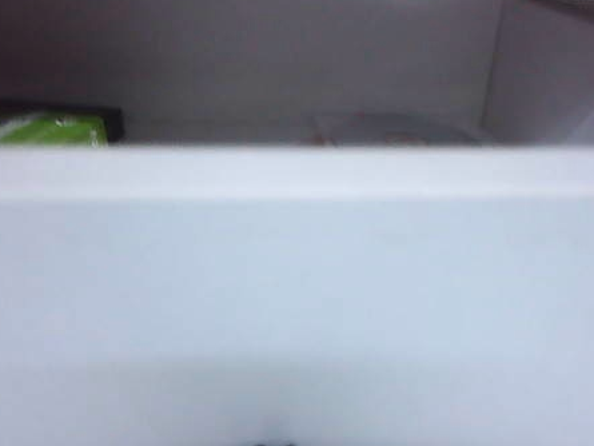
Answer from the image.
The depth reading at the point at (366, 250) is 9.3 centimetres.
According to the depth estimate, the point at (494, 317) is 10.0 centimetres from the camera.
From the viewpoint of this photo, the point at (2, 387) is 9.9 centimetres away.
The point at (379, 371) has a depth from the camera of 10.2 centimetres.
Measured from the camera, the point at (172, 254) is 9.1 centimetres away.
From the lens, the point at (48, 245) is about 9.0 centimetres away.
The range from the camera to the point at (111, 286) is 9.3 centimetres.
